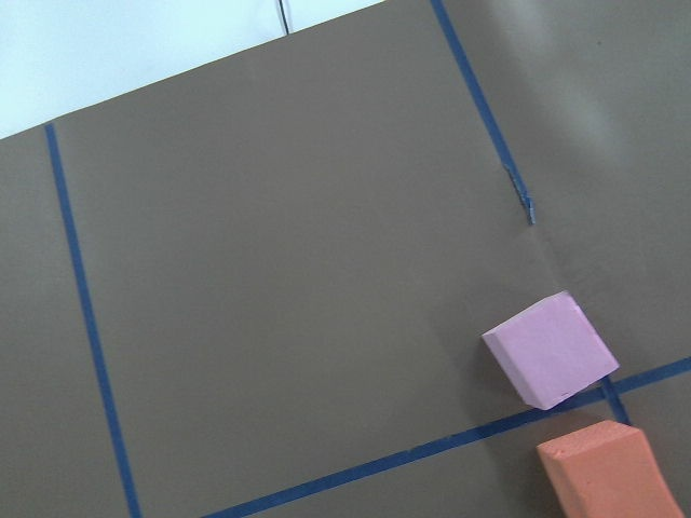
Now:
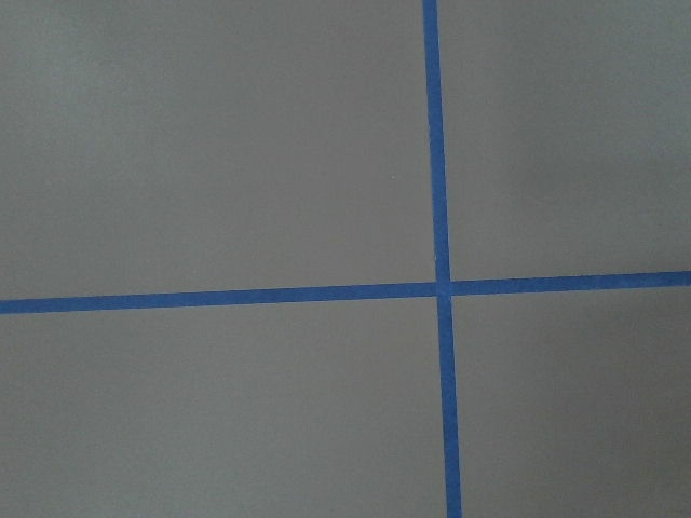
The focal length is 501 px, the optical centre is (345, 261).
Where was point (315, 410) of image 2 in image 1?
out of view
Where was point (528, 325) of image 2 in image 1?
out of view
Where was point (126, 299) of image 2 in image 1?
out of view
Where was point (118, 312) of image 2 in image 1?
out of view
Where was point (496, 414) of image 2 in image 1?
out of view
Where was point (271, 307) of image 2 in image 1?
out of view
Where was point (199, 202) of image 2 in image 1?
out of view
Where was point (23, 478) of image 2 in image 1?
out of view
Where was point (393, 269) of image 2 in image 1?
out of view
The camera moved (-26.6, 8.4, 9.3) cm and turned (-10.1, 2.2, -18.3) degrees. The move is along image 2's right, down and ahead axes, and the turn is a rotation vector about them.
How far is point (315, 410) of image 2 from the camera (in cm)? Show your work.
Same point in image 1: out of view, so can't triangulate
Depth: about 34.7 cm
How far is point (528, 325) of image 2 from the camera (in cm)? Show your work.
Same point in image 1: out of view, so can't triangulate
Depth: about 33.9 cm
